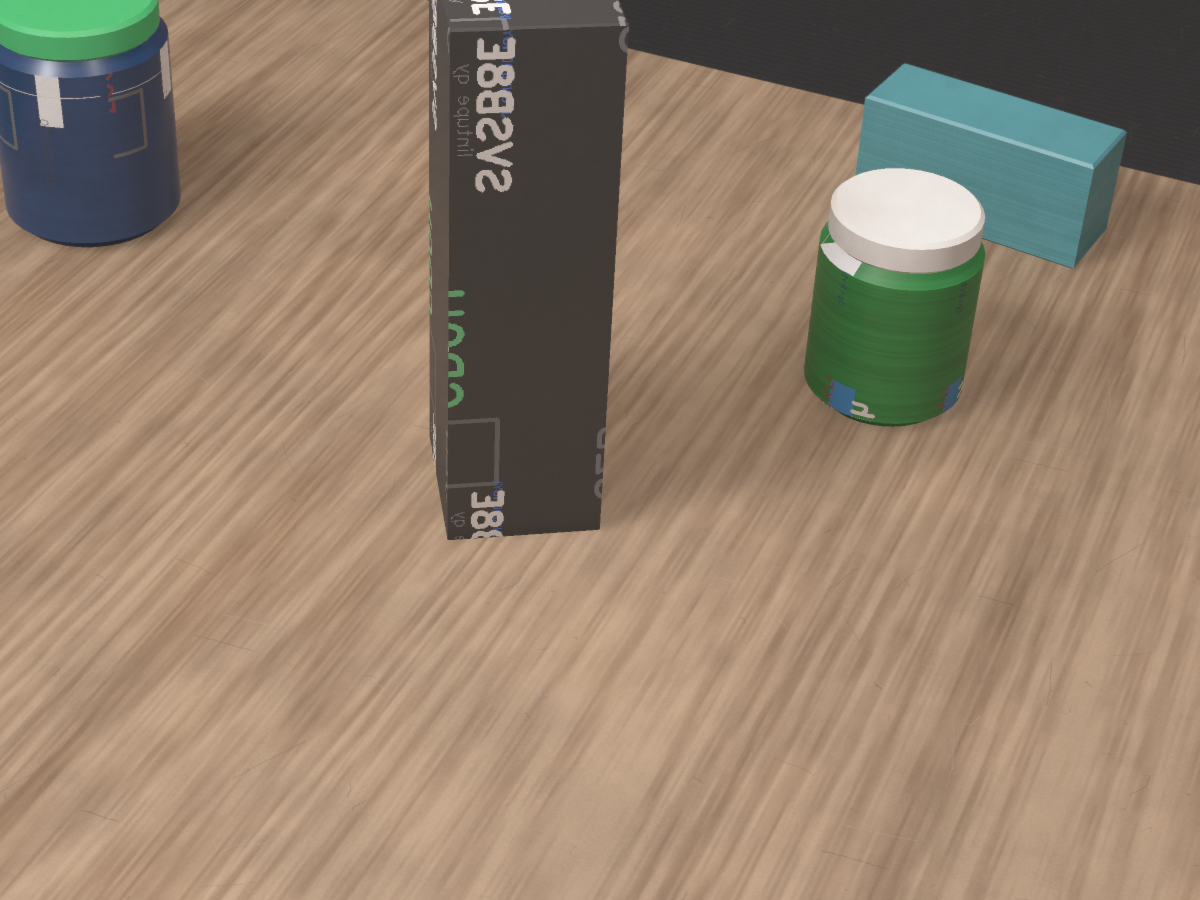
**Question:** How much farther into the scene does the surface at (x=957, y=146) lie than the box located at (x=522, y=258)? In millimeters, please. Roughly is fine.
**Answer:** About 259 mm

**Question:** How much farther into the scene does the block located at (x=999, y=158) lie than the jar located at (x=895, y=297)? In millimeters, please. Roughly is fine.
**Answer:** About 145 mm

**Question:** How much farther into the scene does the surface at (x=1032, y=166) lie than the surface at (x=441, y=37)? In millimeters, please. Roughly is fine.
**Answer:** About 272 mm

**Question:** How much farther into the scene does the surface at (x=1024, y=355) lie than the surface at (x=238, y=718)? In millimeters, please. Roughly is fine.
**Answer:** About 210 mm

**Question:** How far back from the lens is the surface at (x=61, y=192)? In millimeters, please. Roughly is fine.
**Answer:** About 1030 mm

